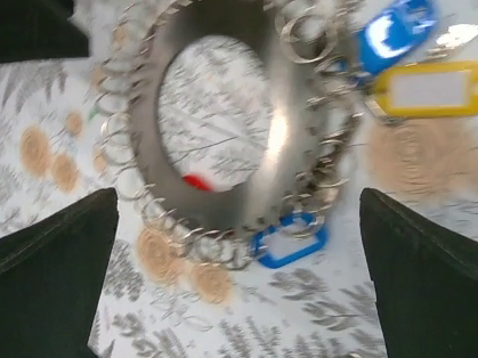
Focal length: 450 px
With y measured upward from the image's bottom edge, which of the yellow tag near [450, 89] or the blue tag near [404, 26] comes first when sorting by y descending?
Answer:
the blue tag
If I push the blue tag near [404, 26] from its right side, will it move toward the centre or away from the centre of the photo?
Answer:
toward the centre
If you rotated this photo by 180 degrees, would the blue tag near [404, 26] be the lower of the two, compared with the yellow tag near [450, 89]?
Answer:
yes
